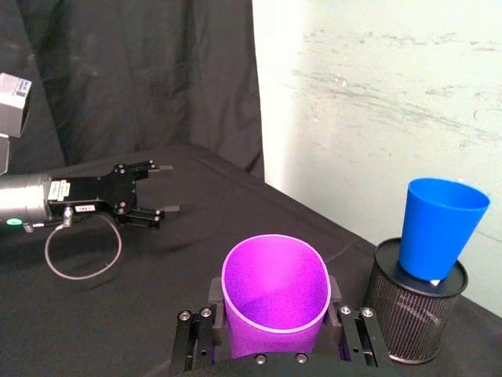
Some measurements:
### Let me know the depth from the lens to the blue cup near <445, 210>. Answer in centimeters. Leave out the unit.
24.5

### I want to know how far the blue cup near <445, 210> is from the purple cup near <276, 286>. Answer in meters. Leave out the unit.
0.161

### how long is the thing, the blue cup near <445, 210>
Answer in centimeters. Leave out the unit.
9.2

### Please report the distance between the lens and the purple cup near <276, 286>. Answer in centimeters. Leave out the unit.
17.6

